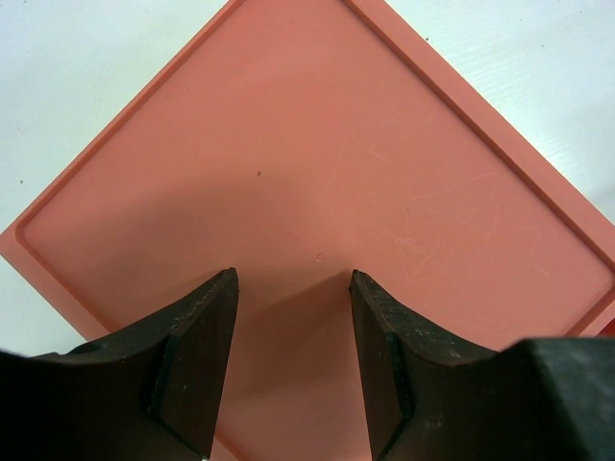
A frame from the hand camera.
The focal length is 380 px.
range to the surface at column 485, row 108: 14.9 cm
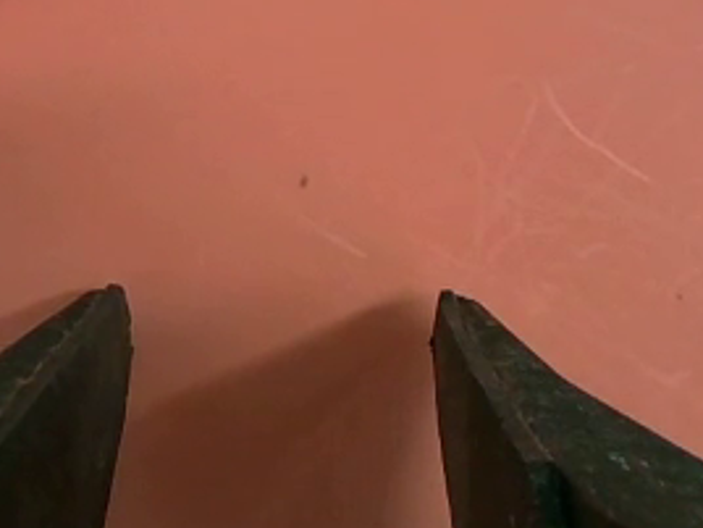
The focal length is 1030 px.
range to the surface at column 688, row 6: 16.5 cm
